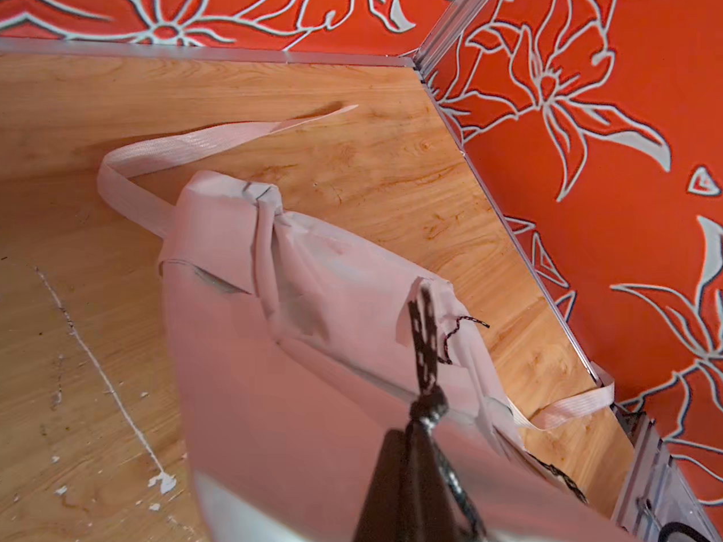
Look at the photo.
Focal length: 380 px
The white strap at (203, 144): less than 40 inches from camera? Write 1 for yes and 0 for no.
1
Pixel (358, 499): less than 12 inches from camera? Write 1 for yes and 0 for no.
1
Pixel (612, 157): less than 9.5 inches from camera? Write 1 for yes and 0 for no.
0
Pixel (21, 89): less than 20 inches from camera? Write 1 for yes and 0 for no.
1
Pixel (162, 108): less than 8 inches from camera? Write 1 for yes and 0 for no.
0
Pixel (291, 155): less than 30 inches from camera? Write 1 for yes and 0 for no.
1
